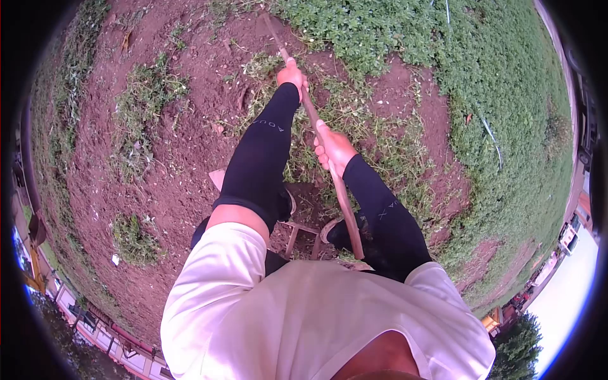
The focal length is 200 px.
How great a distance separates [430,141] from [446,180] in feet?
0.836

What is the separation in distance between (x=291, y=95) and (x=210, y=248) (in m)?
0.334

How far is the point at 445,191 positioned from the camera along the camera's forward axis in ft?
2.754

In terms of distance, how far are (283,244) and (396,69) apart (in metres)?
0.885

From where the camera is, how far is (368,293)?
230 mm

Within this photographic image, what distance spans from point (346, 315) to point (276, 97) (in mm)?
382

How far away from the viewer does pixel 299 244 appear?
86.6 centimetres

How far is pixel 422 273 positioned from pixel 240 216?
0.289 metres

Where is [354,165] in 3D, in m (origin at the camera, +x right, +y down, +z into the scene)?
(0.088, -0.044, 0.368)

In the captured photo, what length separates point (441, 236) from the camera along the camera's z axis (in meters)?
1.018

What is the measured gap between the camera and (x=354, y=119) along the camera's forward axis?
626 millimetres

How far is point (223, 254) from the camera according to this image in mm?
170

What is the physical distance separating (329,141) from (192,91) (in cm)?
57.2

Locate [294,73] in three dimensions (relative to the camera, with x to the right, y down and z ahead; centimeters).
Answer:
(-3.3, -26.4, 38.9)

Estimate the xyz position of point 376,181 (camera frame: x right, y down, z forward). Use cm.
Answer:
(12.7, -1.2, 34.8)

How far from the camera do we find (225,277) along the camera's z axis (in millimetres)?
158

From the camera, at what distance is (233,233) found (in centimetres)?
18.6

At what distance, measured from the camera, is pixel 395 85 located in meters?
0.608
